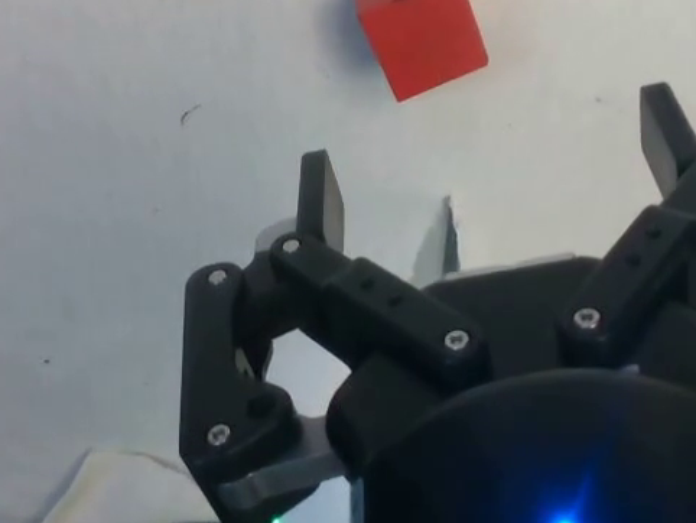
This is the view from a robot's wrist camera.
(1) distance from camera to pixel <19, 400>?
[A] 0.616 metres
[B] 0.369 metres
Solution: [A]
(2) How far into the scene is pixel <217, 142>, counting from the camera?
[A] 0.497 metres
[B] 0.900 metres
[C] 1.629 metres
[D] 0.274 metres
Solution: [A]
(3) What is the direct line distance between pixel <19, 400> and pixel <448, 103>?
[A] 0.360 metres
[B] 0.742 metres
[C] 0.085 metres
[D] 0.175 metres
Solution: [A]
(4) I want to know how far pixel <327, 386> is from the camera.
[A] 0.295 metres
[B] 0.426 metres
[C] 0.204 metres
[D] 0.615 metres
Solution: [D]
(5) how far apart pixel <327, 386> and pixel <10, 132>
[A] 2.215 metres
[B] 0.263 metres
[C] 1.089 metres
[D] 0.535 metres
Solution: [B]
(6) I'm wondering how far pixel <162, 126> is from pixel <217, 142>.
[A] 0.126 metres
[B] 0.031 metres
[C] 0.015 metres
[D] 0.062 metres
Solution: [B]
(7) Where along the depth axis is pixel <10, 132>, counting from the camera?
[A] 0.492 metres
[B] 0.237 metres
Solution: [A]
